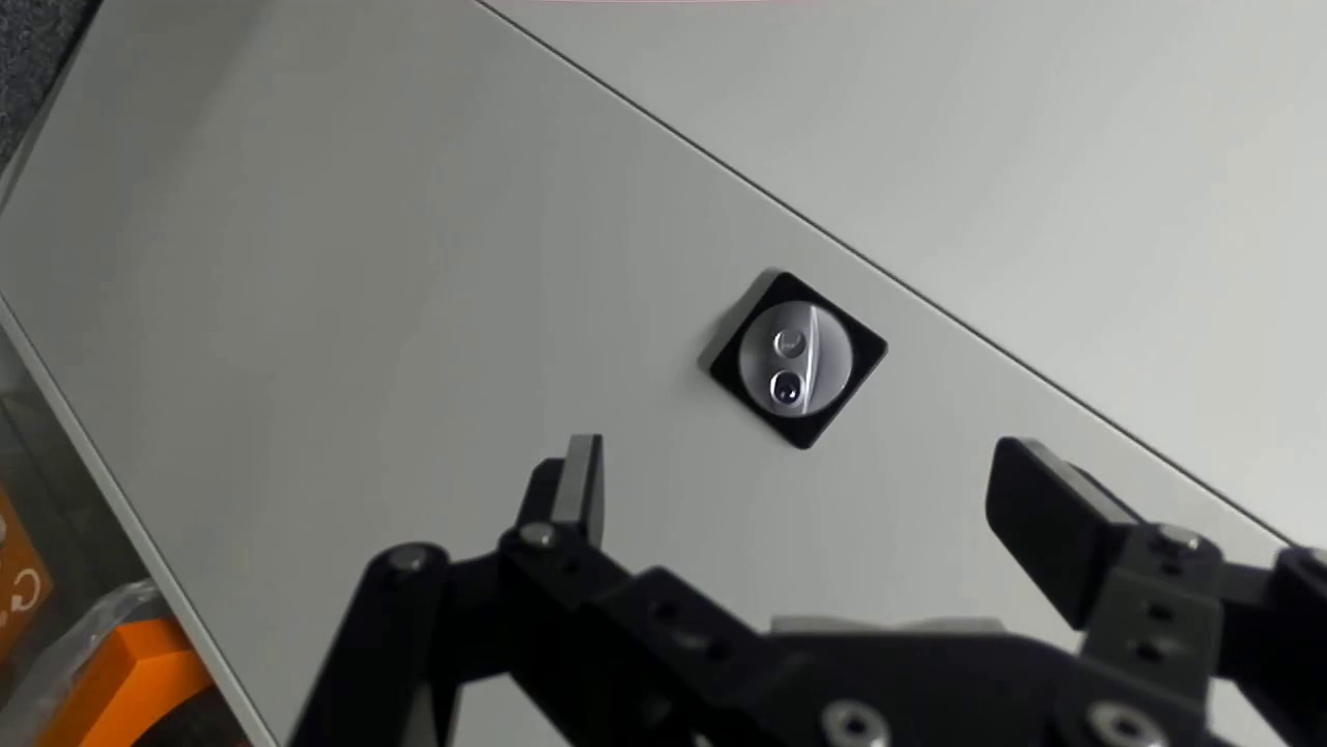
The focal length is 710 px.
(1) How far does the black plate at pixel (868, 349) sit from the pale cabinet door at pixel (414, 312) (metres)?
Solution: Straight line: 0.386 m.
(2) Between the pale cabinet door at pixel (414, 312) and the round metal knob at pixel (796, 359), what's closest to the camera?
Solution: Closer: the round metal knob
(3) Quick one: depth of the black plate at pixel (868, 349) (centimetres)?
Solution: 46.7 cm or so.
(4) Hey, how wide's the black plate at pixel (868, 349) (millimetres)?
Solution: That'd be about 96 mm.
